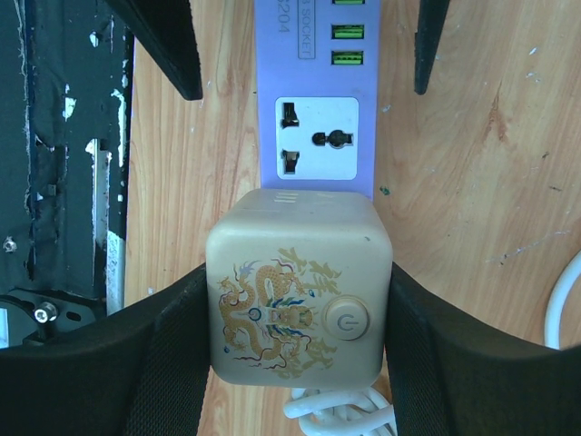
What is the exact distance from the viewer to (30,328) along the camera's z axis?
29.1cm

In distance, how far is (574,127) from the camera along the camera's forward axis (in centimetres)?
18.4

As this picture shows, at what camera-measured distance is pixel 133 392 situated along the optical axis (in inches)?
3.14

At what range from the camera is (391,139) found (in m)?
0.206

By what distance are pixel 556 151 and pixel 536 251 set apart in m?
0.054

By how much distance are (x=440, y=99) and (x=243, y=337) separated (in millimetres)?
153

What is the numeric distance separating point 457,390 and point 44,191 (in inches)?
10.87

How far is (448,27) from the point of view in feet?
0.613

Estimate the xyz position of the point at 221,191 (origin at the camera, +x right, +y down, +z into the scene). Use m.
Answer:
(-0.040, -0.016, 0.236)

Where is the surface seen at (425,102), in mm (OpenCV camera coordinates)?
(70, -60, 198)

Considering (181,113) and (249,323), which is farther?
(181,113)

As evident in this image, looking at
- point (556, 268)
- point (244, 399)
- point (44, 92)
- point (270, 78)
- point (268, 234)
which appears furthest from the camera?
point (244, 399)

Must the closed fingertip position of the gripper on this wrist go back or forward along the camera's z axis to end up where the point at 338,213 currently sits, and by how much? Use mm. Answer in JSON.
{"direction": "back", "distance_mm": 21}

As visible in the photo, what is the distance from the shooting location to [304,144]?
0.162 metres

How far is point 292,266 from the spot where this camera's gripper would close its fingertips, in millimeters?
34

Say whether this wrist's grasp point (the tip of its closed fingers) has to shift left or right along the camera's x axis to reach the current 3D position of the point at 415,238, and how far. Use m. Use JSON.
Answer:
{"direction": "right", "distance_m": 0.067}

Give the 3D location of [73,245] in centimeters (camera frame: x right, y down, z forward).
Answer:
(-14.5, 1.9, 27.1)

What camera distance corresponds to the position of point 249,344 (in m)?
0.123

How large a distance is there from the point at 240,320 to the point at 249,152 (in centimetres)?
12.6

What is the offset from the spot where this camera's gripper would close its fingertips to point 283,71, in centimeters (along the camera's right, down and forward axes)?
(-0.7, -7.7, 0.5)

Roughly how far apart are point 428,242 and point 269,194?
0.108 metres

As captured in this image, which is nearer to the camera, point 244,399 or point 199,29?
point 199,29

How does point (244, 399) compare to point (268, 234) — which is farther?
point (244, 399)

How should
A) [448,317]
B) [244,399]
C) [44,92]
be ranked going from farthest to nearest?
[244,399]
[44,92]
[448,317]

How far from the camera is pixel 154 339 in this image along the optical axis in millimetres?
89

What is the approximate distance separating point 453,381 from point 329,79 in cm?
12.2

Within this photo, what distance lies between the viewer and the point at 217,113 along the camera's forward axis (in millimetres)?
224
